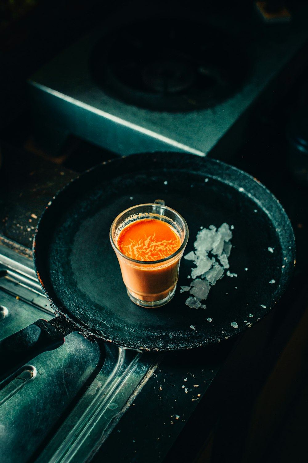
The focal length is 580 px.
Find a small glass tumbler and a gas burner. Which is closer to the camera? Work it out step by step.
Small glass tumbler: at (150, 272), depth ~ 48.5 cm
Gas burner: at (168, 65), depth ~ 78.8 cm
Compare the depths: 48.5 < 78.8
Closer: small glass tumbler
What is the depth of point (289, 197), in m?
0.744
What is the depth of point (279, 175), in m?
0.765
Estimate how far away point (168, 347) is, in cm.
47.4
